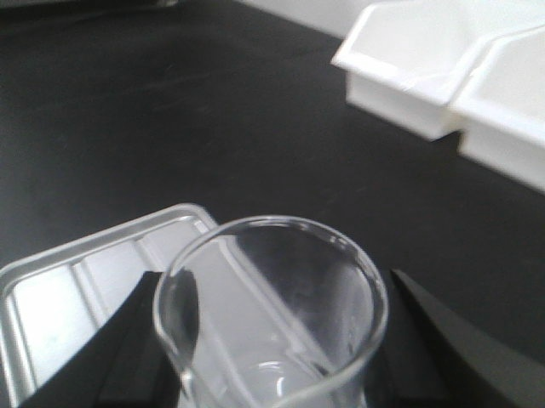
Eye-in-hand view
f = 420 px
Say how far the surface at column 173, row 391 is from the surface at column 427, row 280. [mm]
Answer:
Roughly 254 mm.
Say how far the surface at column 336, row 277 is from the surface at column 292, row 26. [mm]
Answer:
Roughly 816 mm.
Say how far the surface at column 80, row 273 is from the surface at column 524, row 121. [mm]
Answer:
Roughly 380 mm.
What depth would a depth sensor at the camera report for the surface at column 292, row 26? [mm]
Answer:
Roughly 851 mm.
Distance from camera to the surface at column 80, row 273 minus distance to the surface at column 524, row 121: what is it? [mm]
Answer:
Roughly -88 mm.
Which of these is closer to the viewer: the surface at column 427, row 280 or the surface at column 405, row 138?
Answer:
The surface at column 427, row 280.
